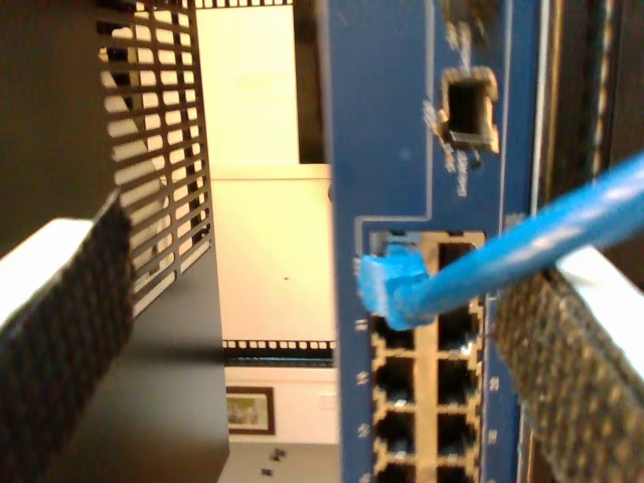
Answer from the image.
What's the camera's distance to pixel x=349, y=77? Use inches. Round it.
7

what depth is pixel x=462, y=61 at
Use inches. Round it.
6

Give the depth of pixel x=611, y=78 relative to the camera. Use inches. Round it.
6

